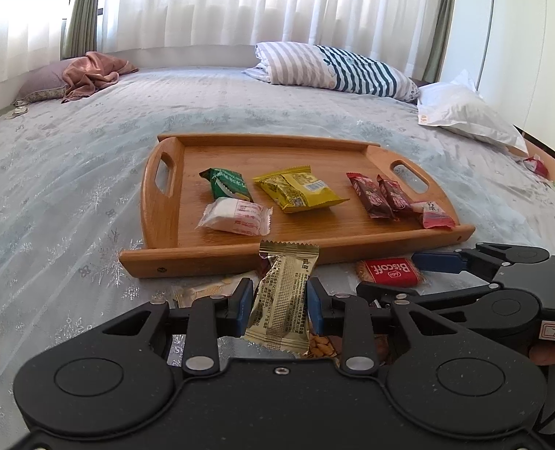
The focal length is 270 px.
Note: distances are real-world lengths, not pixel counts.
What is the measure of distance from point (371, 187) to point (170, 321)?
0.922 ft

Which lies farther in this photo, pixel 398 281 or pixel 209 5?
pixel 209 5

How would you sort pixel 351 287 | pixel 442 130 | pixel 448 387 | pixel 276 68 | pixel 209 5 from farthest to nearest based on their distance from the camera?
pixel 209 5, pixel 276 68, pixel 442 130, pixel 351 287, pixel 448 387

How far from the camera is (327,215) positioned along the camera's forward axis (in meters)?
0.28

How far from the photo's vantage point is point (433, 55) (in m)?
1.41

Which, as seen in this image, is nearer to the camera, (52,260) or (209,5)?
(52,260)

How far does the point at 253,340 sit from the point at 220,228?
0.12 metres

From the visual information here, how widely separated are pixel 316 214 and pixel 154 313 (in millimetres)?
217

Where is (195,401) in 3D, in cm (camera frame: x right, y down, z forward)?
(-1.8, 3.8, 4.7)

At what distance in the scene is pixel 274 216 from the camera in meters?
0.27

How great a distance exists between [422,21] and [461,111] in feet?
3.67

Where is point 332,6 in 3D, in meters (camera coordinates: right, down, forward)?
(0.326, -1.311, 1.223)

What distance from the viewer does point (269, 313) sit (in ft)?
0.48

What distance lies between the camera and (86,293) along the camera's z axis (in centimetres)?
16.3

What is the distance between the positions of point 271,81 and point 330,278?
3.359ft

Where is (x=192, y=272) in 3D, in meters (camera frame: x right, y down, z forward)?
(-0.063, 0.036, 0.195)

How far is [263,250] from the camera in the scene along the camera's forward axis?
17.7cm

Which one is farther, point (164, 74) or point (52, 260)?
point (164, 74)

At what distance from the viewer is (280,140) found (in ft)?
1.33

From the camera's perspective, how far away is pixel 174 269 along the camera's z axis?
0.19 meters

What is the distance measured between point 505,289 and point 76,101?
3.348 feet

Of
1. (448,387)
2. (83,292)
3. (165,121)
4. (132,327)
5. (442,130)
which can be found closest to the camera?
(448,387)

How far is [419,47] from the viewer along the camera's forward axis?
140.5 centimetres
